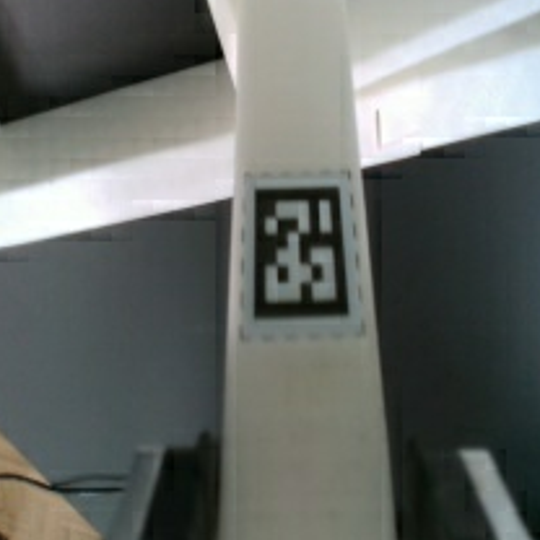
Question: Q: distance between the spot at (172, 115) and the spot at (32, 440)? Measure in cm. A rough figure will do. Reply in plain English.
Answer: As the crow flies, the spot at (172, 115) to the spot at (32, 440) is 32 centimeters.

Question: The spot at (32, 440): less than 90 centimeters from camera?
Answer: Yep.

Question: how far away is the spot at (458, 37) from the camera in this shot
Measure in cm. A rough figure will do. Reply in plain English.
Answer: The spot at (458, 37) lies at roughly 14 centimeters from the camera.

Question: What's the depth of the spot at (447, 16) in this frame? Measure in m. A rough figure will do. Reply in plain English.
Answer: The spot at (447, 16) appears at a camera distance of 0.14 meters.

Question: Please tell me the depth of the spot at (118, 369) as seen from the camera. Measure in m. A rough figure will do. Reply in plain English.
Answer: From the viewpoint of this photo, the spot at (118, 369) is 0.33 meters away.

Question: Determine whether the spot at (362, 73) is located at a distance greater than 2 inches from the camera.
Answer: Yep.

